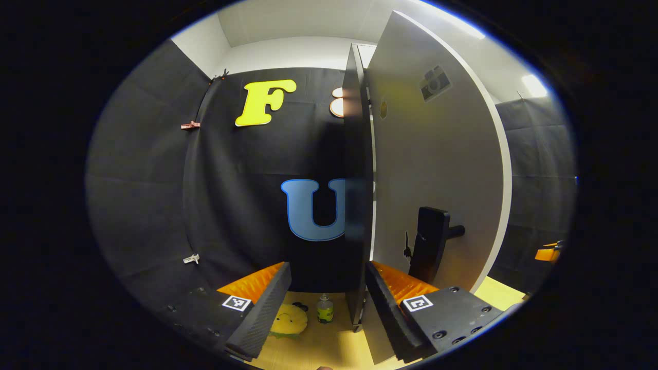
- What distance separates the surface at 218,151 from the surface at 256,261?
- About 0.612 meters.
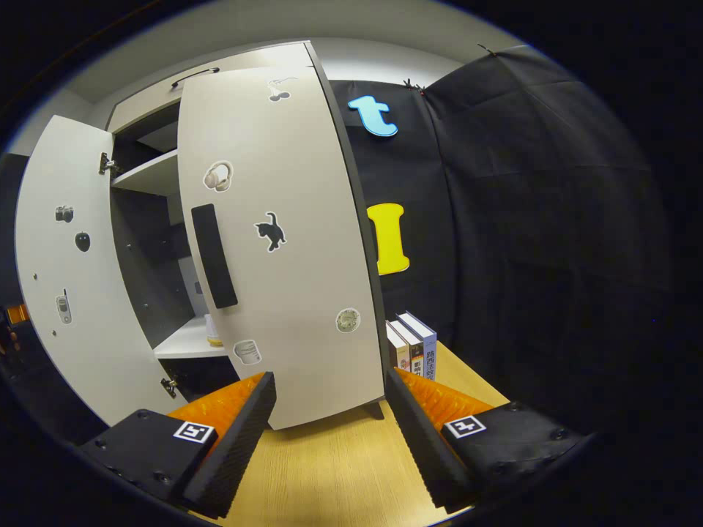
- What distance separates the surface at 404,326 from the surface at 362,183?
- About 0.609 meters.
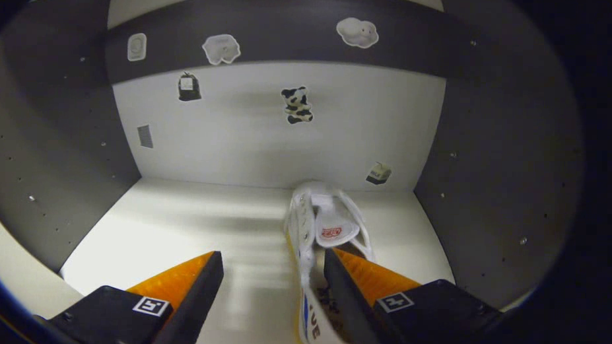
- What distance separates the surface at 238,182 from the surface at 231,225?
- About 0.089 meters.
